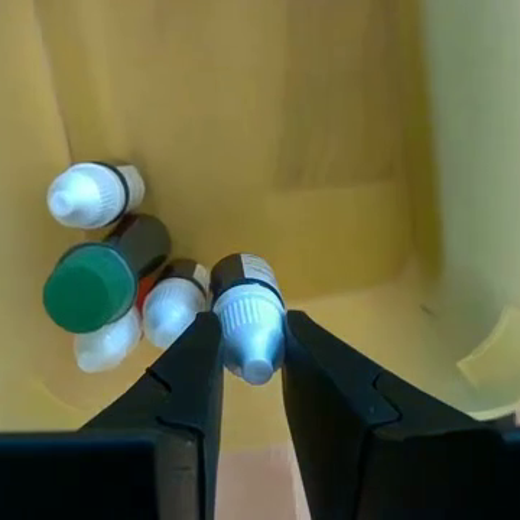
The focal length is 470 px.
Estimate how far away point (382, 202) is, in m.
0.155
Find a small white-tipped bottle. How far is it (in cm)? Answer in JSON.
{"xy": [97, 189], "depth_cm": 11.7}
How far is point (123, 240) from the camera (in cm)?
12.5
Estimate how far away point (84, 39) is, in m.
0.150
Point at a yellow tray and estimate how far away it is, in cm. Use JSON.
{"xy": [341, 130], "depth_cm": 15.1}
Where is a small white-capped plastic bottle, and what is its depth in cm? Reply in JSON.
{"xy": [104, 347], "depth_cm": 12.3}
